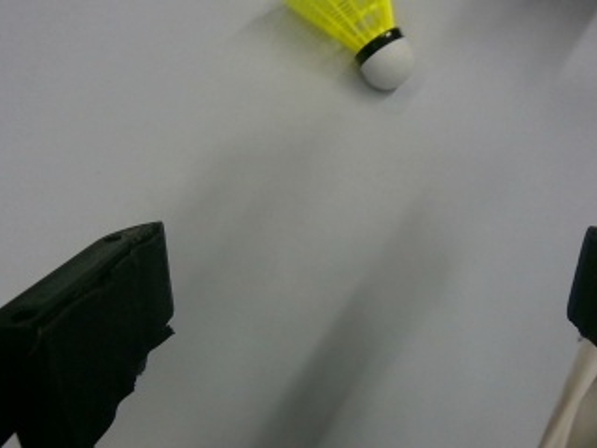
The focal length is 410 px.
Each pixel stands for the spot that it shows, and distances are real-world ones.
distance from the spot at pixel (536, 361) to the spot at pixel (144, 420) is roughly 172 mm
The image puts the spot at pixel (183, 366) at a depth of 176 mm.
The camera sees the spot at pixel (571, 419) at a depth of 180 mm.
The spot at pixel (536, 361) lies at roughly 176 mm from the camera.
